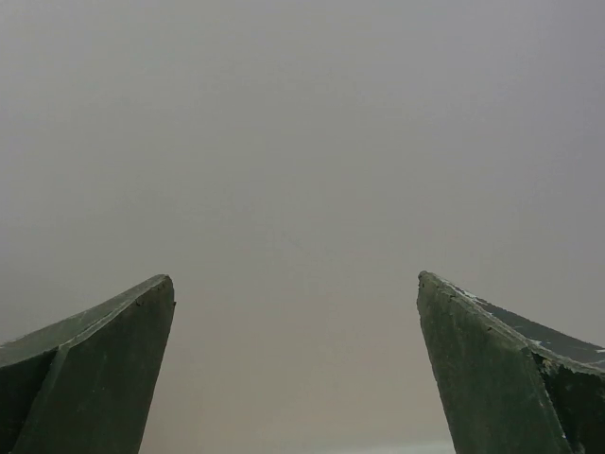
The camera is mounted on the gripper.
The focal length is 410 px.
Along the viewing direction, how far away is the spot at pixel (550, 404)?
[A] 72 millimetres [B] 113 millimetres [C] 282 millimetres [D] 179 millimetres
A
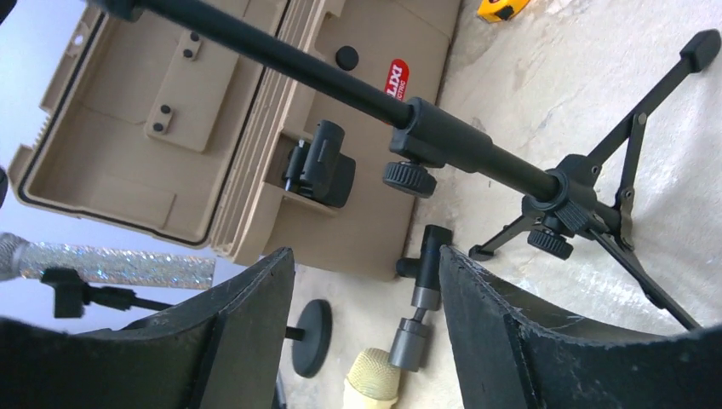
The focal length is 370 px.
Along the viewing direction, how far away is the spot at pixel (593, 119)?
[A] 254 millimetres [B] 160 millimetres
A
